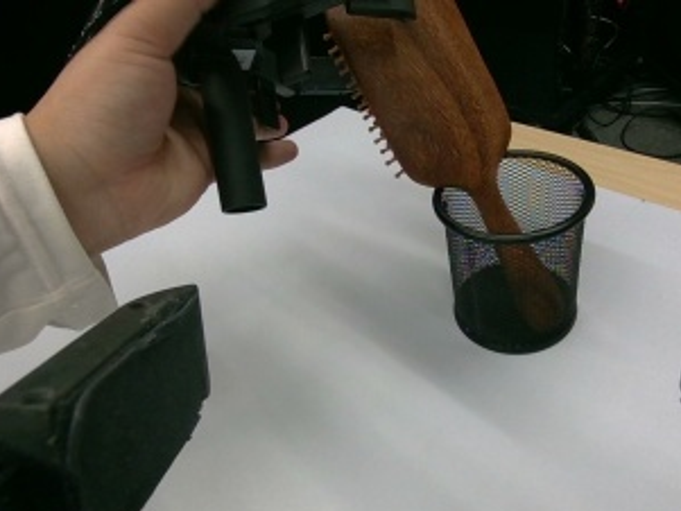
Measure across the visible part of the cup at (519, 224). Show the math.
Real span ≈ 12.3 cm
Edges: (506, 158), (543, 348)
Span in pixels = sqrt((543 - 506)^2 + (348 - 158)^2) = 194 px
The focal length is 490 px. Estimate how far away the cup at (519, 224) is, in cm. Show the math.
Depth = focal length * real span / span in pixels = 490 * 12.3 / 194 = 31.1 cm
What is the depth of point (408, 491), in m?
0.262
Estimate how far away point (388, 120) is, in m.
0.279
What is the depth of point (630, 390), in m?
0.284
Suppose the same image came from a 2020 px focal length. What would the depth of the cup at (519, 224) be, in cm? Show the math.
Depth = focal length * real span / span in pixels = 2020 * 12.3 / 194 = 128.1 cm
